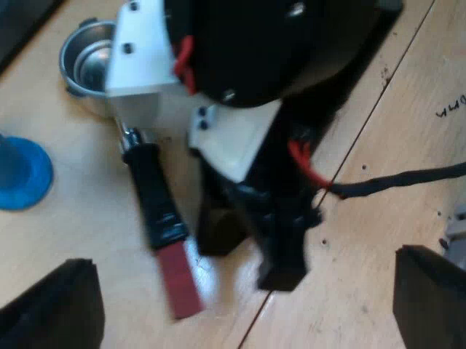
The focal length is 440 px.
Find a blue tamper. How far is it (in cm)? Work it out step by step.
Position in the image: (22, 174)
Edge pixels: (26, 139), (26, 208)
Size in the image = 208 - 139 = 69 px
Real size ≈ 4.7 cm
Distance from the camera = focal length × real size / size in the image = 440 × 4.7 / 69 = 30.0 cm
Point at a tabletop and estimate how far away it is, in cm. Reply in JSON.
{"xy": [408, 131], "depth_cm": 36.1}
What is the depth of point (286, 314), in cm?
31.0
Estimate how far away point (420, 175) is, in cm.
34.9
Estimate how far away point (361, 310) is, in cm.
31.9
